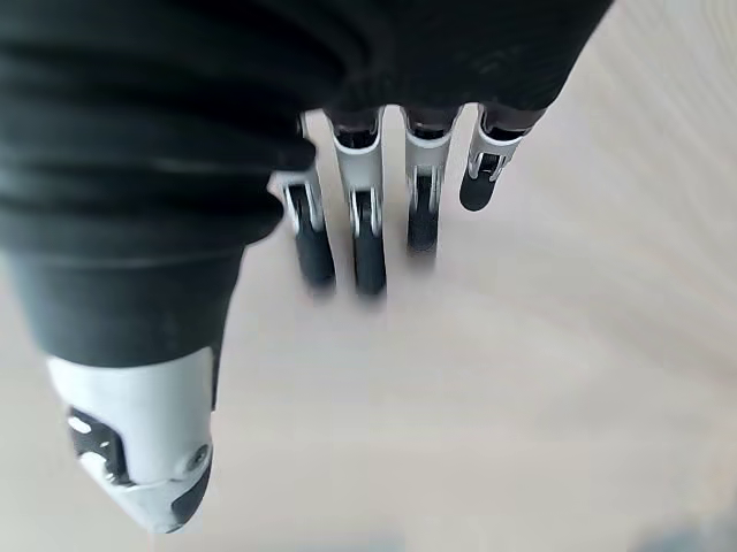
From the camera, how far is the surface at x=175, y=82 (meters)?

Approx. 0.043 m

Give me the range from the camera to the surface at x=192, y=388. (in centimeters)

Approx. 6.5 cm

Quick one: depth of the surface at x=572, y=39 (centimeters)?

Approx. 6.6 cm

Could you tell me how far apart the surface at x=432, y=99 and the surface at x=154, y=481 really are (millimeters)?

Approx. 98 mm

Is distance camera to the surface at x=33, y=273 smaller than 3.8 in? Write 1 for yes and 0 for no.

1

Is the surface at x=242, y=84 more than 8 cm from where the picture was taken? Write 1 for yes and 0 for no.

0

